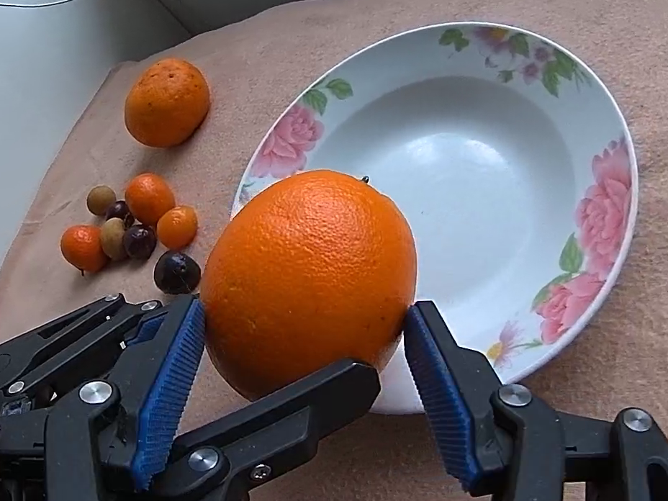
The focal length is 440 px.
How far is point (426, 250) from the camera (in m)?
0.181
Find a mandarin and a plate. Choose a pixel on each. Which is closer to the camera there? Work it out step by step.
Mandarin: at (165, 102), depth ≈ 31.0 cm
Plate: at (613, 144), depth ≈ 12.8 cm
Depths: 12.8 < 31.0
Closer to the camera: plate
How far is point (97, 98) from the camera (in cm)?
51.3
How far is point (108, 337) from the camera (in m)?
0.143
